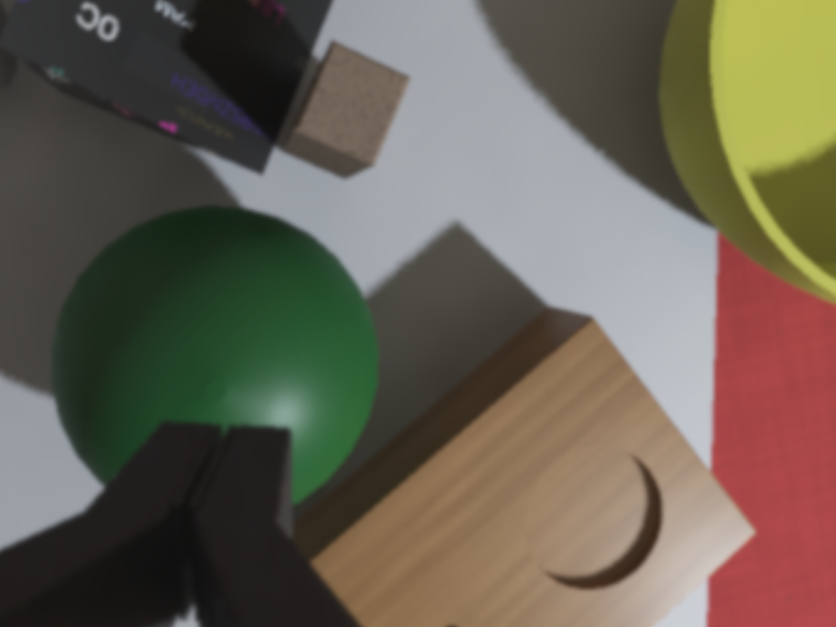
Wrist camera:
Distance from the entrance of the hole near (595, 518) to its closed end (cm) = 0.4
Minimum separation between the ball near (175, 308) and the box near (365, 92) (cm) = 1.6
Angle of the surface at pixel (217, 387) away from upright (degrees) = 88
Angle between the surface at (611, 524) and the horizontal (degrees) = 0
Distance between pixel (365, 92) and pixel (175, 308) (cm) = 5.5
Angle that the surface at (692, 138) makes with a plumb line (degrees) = 10
